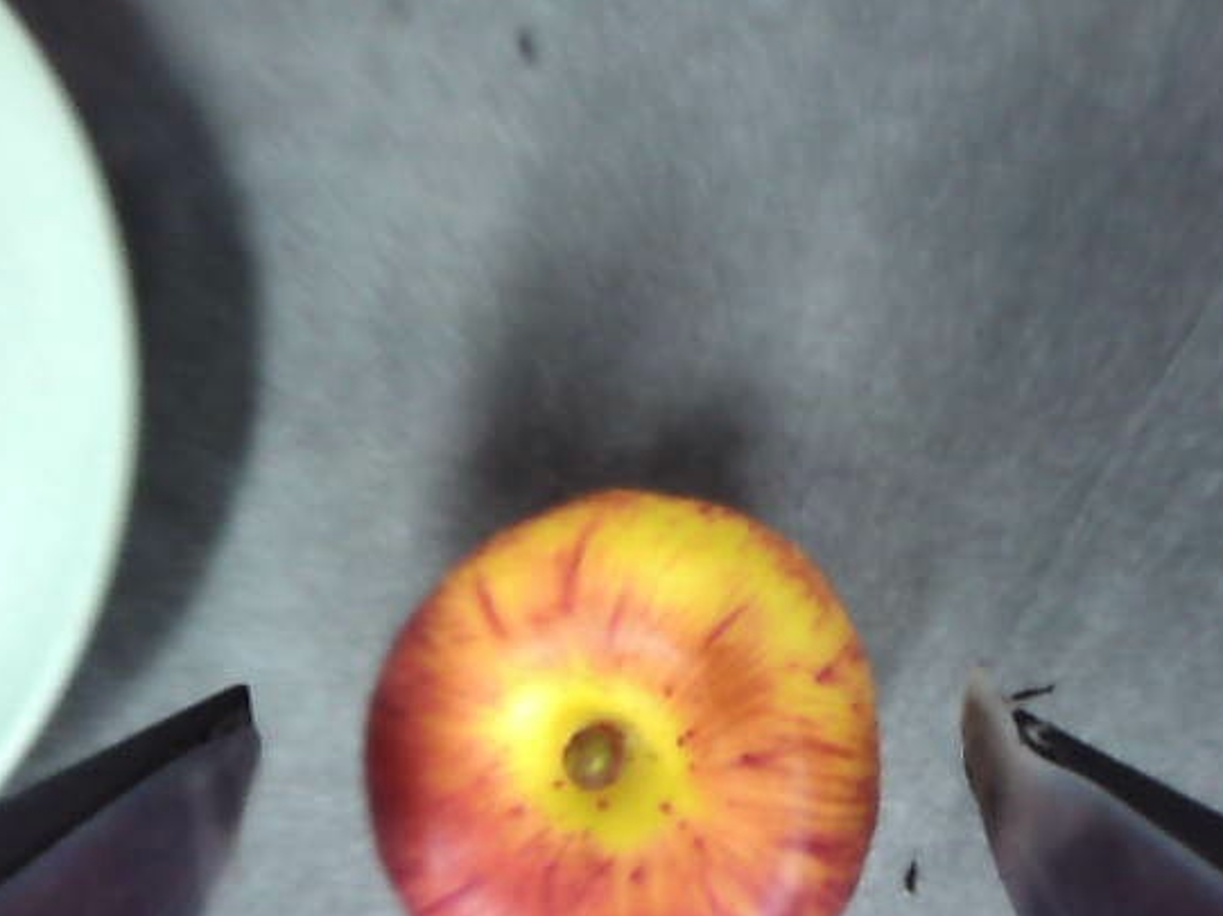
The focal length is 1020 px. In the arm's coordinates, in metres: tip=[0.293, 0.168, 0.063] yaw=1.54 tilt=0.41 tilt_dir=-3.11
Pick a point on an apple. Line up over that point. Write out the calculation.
Apple: at (622, 752)
Spot straight below the gripper: (620, 716)
Offset right in the picture ~ 0.000 m
Offset up in the picture ~ -0.003 m
Picture right, in the arm's axes = (cos(yaw), sin(yaw)) = (cos(1.54), sin(1.54)) = (0.031, 1.000)
Picture up, in the arm's axes = (-sin(yaw), cos(yaw)) = (-1.000, 0.031)
Move = offset right * picture right + offset up * picture up = 0.000 * (0.031, 1.000) + (-0.003) * (-1.000, 0.031) = (0.003, 0.000) m
Target = tip + move = (0.293, 0.168) + (0.003, 0.000) = (0.296, 0.168) m
Length of the move = sqrt(0.003**2 + 0.000**2) = 0.003 m
Lined up before moving (within 0.02 m)? 0.003 < 0.02, so yes
